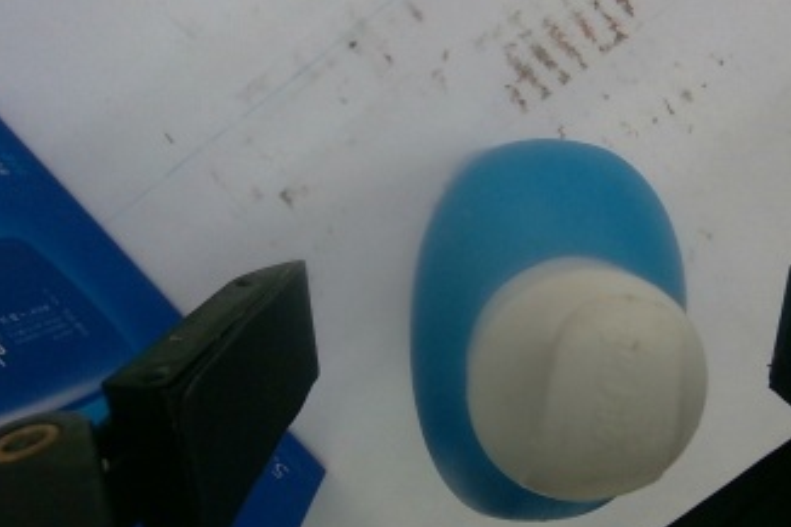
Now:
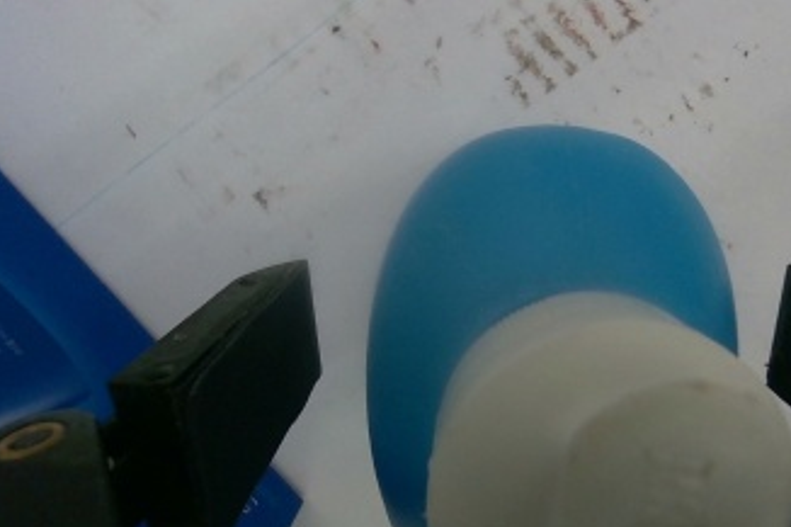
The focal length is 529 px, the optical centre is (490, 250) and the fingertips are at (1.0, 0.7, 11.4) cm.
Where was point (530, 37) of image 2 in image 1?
[527, 50]
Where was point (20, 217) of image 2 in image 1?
[73, 216]
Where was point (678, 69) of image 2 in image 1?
[660, 76]
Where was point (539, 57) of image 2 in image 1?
[535, 67]
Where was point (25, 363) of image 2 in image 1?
[90, 343]
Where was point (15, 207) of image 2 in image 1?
[69, 207]
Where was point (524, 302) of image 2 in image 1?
[528, 264]
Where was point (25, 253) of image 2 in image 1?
[81, 248]
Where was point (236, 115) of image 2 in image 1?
[263, 122]
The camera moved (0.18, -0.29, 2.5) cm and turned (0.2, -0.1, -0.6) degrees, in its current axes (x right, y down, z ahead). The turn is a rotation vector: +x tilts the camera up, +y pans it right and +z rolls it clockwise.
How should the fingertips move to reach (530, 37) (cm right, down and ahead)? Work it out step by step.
In image 1: (527, 50)
Lens distortion: small
With the camera's turn undone = (527, 50) rotated by (-0.2, 0.1, 0.6) degrees = (530, 52)
Disparity in y = 52 - 37 = 15 px
Pixels from centre = 52 - 250 = -198 px
Depth = (focal length × move down - pixels from centre × move ahead) / disparity = (529 × (-0.29) - (-198) × 2.5) / 15 = (-153.41 - (-495)) / 15 = 341.59 / 15 = 22.8 cm
Right of the camera = (x - centre x) × depth / focal length = (530 - 490) × 22.8 / 529 = 1.7 cm
Down from the camera = (y - centre y) × depth / focal length = (37 - 250) × 22.8 / 529 = -9.2 cm
From the fingertips = (right, down, depth) - fingertips = (1.7, -9.2, 22.8) - (1.0, 0.7, 11.4) = (0.7, -9.9, 11.4) cm
Between the fingers? no
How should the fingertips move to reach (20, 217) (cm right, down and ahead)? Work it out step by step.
In image 1: (73, 216)
Lens distortion: small
With the camera's turn undone = (73, 216) rotated by (-0.2, 0.1, 0.6) degrees = (75, 214)
Disparity in x = 75 - 20 = 55 px
Pixels from centre = 75 - 490 = -415 px
Depth = (focal length × move right - pixels from centre × move ahead) / disparity = (529 × 0.18 - (-415) × 2.5) / 55 = (95.22 - (-1037.5)) / 55 = 1132.72 / 55 = 20.6 cm
Right of the camera ≈ -18.5 cm
Down from the camera ≈ -1.3 cm
From the fingertips = (right, down, depth) - fingertips = (-18.5, -1.3, 20.6) - (1.0, 0.7, 11.4) = (-19.5, -2.0, 9.2) cm
Between the fingers? no
